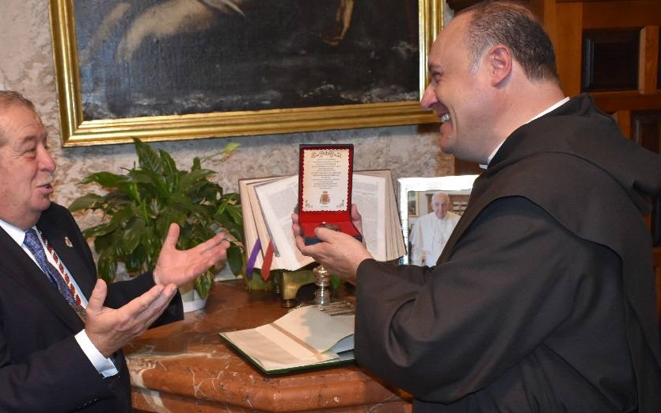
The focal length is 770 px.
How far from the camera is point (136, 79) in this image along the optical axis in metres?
3.52

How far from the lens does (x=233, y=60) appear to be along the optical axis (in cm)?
361

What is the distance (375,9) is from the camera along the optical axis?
3.76 meters

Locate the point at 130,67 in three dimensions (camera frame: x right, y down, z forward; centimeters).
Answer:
(-91, -63, 350)

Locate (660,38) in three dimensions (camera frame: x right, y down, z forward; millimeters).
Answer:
(1383, -703, 3254)

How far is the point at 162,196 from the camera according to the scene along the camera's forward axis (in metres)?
3.02

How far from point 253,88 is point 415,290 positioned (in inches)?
79.1

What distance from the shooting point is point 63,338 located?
2148 mm

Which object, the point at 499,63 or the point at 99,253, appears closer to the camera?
the point at 499,63

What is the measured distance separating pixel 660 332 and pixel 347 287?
1268 mm

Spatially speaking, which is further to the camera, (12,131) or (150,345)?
(150,345)

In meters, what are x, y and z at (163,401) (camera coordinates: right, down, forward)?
(-0.56, 0.65, 2.57)

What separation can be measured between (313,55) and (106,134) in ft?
3.42

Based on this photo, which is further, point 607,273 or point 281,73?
point 281,73

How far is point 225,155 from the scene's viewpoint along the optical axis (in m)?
3.69

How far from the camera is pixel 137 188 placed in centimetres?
301

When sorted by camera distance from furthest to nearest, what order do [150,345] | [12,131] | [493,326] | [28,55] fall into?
[28,55]
[150,345]
[12,131]
[493,326]

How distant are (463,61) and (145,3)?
1.95m

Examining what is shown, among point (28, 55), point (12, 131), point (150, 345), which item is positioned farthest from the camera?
point (28, 55)

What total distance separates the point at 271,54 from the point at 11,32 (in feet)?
3.81

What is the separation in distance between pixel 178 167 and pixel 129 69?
1.71 feet

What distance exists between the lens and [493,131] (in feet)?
6.68

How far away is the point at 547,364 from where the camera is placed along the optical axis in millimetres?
1855
